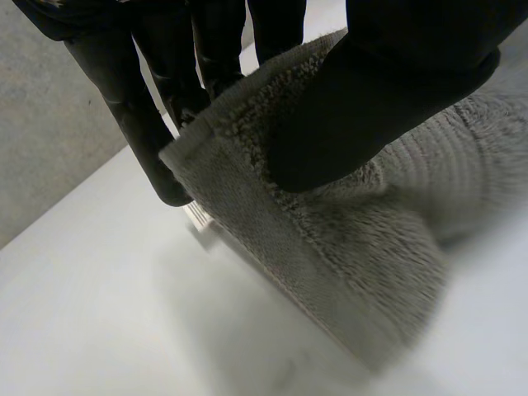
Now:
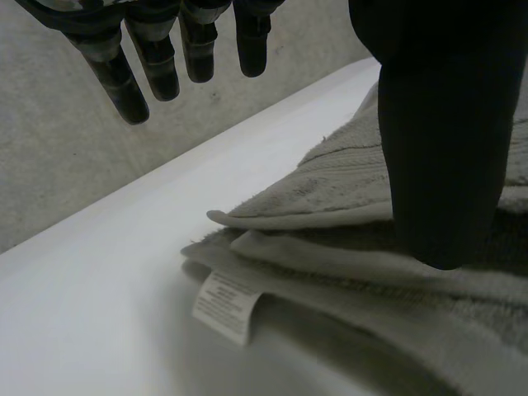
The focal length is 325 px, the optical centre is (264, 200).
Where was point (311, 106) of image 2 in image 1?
out of view
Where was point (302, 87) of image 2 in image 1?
out of view
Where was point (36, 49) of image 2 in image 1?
out of view
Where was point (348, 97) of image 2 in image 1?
out of view
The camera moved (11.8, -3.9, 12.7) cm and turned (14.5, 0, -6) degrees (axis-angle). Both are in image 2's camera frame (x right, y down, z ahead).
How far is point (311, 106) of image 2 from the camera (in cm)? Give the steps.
Same point in image 1: out of view, so can't triangulate
Depth ≈ 66.8 cm
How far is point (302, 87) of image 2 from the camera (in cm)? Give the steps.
Same point in image 1: out of view, so can't triangulate
Depth ≈ 81.1 cm
